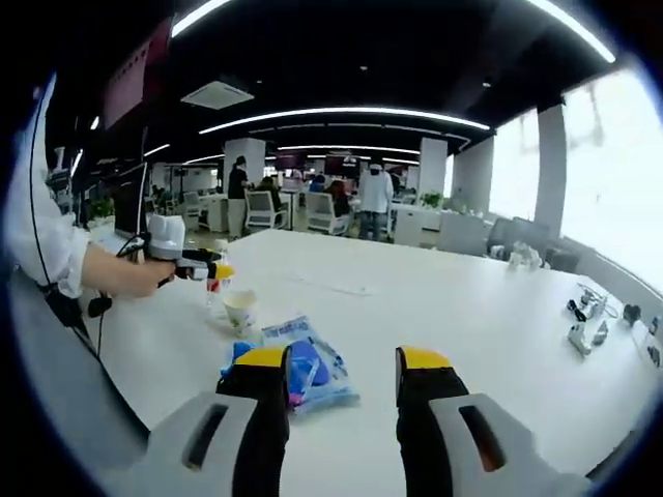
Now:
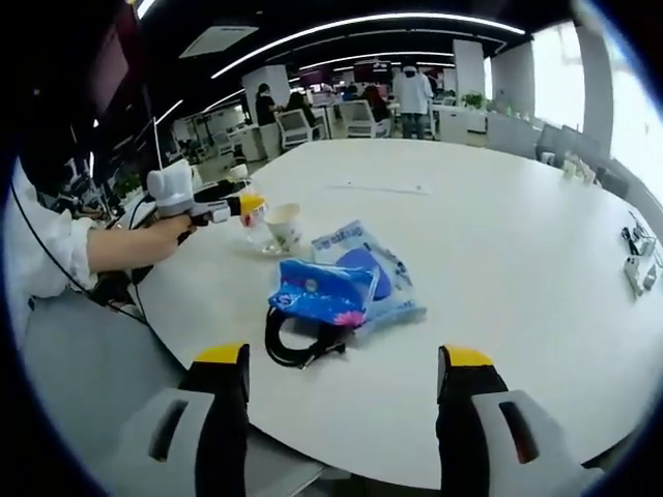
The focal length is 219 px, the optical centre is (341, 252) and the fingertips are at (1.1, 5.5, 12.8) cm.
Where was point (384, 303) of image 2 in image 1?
[322, 389]
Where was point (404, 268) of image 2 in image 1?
[342, 361]
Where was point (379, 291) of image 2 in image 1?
[318, 378]
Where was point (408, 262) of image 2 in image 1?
[346, 356]
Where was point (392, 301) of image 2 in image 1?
[328, 388]
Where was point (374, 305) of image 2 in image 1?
[312, 390]
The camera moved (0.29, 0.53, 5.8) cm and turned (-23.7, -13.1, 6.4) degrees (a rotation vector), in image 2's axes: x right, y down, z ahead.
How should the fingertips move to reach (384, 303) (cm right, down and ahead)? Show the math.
Same point in image 1: (322, 389)
Lens distortion: too large to triangulate
Depth ≈ 28.8 cm
Right of the camera ≈ 5.9 cm
Down from the camera ≈ 7.0 cm
Offset = (right, down, depth) - fingertips = (5.9, 7.0, 28.8) - (1.1, 5.5, 12.8) = (4.8, 1.5, 16.0) cm
Between the fingers? no
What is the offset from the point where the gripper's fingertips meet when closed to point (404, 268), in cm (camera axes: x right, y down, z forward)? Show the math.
Same point in image 1: (342, 361)
Lens distortion: small
Without the rotation = (342, 361) rotated by (23.7, 13.1, -6.4) degrees = (397, 261)
Parallax in x = 397 - 404 = -7 px, too small to triangulate
Depth ≈ 33.4 cm
Right of the camera ≈ 10.0 cm
Down from the camera ≈ 2.6 cm
Offset = (right, down, depth) - fingertips = (10.0, 2.6, 33.4) - (1.1, 5.5, 12.8) = (8.9, -2.9, 20.6) cm
Between the fingers? no
